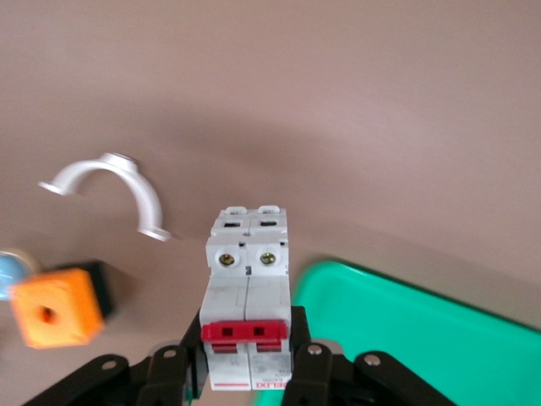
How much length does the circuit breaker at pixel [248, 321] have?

86 millimetres

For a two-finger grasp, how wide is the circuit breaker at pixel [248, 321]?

35 millimetres

